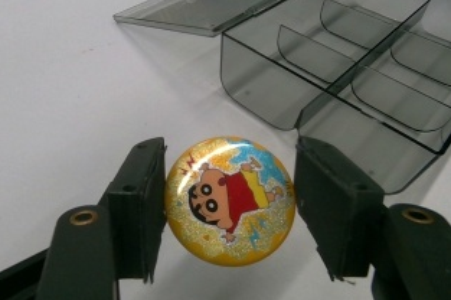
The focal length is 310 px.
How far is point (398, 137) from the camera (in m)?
0.13
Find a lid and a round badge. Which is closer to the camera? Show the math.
Lid: pixel (215, 2), depth ≈ 29.0 cm
Round badge: pixel (229, 195), depth ≈ 8.9 cm
Compare the depths: 8.9 < 29.0
Closer: round badge
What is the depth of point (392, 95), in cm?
21.0
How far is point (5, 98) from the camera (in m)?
0.21
